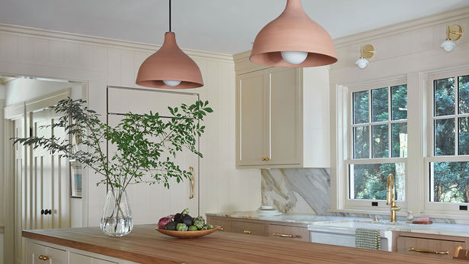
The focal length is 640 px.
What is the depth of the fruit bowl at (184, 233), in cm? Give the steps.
Opposite edges: (157, 231), (220, 229)
Actual span ≈ 34.8 cm
Apparent span = sqrt((220 - 157)^2 + (231 - 229)^2) = 63 px
Distance from the camera = focal length * actual span / apparent span = 640 * 34.8 / 63 = 353.5 cm
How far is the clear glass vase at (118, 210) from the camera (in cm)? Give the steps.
Opposite edges: (116, 189), (116, 236)
Actual span ≈ 27.5 cm
Apparent span = 236 - 189 = 47 px
Distance from the camera = focal length * actual span / apparent span = 640 * 27.5 / 47 = 374.5 cm
